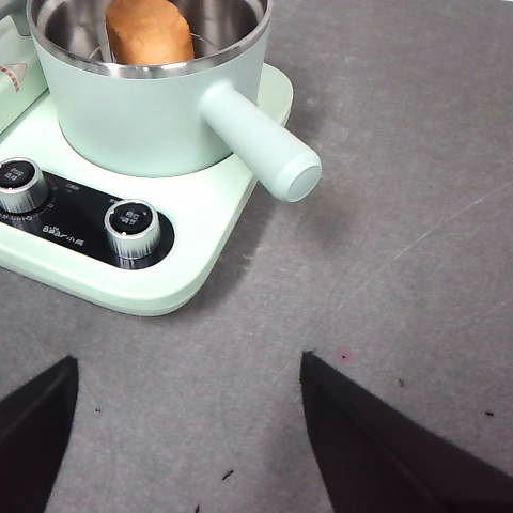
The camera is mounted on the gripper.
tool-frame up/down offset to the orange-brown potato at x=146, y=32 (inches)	3.6 up
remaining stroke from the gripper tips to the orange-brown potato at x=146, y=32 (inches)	8.8
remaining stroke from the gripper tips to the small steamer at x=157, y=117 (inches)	8.0
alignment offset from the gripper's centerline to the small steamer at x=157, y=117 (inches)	0.7 to the left / 1.7 up
